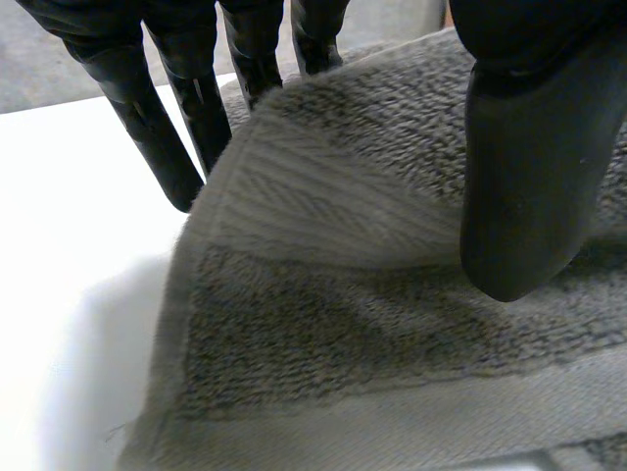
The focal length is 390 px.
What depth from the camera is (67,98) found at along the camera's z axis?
58.1 centimetres

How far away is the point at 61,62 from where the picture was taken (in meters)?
0.56

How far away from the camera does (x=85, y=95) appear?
0.60 meters

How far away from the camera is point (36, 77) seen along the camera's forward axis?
0.55 m

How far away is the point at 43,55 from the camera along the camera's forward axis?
0.55 metres
